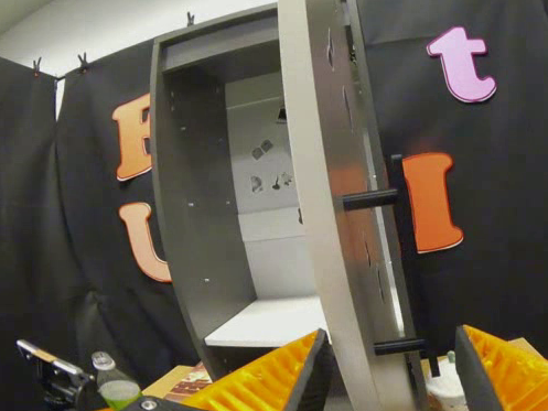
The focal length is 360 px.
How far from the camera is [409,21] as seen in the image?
35.4 cm

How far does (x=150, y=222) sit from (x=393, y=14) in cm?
46.8

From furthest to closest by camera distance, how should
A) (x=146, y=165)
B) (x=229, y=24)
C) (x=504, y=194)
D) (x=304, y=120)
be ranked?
(x=146, y=165)
(x=504, y=194)
(x=229, y=24)
(x=304, y=120)

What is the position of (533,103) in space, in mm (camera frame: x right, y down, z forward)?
(297, -136, 314)

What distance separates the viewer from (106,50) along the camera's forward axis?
0.652 meters

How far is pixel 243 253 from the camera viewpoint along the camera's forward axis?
31.6 cm

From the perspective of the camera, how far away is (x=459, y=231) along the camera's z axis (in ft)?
1.164

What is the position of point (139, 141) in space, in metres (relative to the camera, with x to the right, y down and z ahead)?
(-0.212, -0.101, 0.509)

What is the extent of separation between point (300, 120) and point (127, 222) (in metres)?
0.532

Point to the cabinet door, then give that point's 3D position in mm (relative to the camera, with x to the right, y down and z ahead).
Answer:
[330, 207], at (10, 0, 61)

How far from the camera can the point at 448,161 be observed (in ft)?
1.163

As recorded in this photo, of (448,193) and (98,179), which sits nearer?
(448,193)

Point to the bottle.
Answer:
(115, 389)

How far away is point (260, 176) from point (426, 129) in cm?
19.9

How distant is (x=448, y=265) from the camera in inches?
14.28

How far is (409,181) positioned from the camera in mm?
369

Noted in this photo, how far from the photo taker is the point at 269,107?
12.09 inches

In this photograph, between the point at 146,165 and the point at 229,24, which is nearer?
the point at 229,24

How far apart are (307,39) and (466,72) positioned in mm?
375
